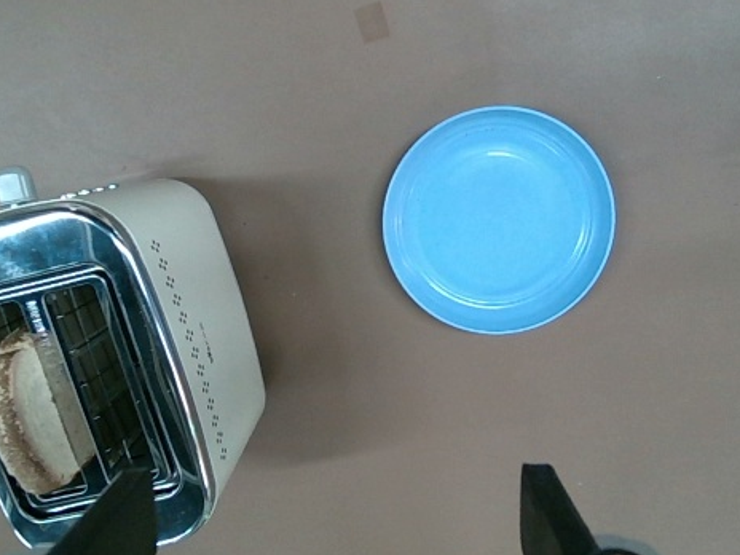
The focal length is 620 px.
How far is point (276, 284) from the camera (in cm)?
57.5
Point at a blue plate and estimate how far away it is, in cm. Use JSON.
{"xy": [498, 206], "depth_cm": 54.6}
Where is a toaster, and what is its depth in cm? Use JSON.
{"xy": [115, 271], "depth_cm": 38.8}
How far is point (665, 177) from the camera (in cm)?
54.4
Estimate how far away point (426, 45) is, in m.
0.53
